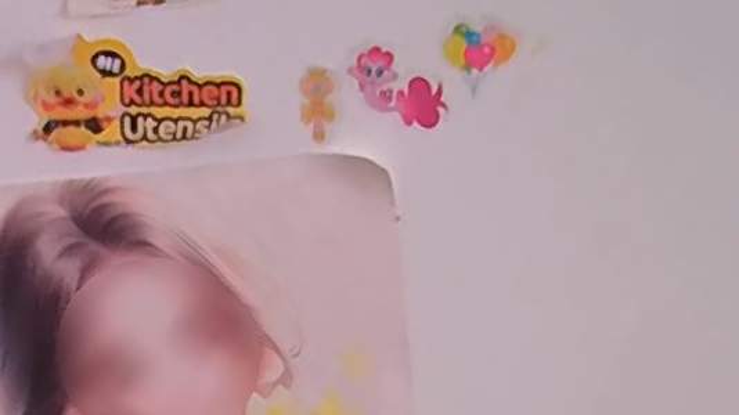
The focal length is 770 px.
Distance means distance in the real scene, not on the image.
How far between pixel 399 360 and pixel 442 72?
0.272ft

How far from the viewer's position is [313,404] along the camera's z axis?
0.23 metres

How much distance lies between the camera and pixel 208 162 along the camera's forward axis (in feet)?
0.70

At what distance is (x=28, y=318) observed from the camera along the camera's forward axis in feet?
0.73

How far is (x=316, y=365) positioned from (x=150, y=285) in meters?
0.05

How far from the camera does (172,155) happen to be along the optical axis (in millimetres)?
215

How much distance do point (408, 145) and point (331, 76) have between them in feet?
0.09

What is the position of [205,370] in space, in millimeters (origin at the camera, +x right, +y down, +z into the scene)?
(-48, 47, 226)

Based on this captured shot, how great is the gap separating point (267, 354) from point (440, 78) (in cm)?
9.3

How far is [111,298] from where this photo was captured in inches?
8.77

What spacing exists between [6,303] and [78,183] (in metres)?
0.04

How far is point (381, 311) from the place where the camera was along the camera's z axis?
222 millimetres

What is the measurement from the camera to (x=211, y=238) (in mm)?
219

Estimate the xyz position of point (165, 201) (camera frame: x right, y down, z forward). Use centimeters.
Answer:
(-5.7, -0.2, 21.8)

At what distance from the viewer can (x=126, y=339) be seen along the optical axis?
0.737 feet

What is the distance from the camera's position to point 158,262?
22.2 cm

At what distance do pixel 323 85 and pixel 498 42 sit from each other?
0.162ft

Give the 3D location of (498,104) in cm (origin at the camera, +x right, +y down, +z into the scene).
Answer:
(3.6, -2.9, 21.6)
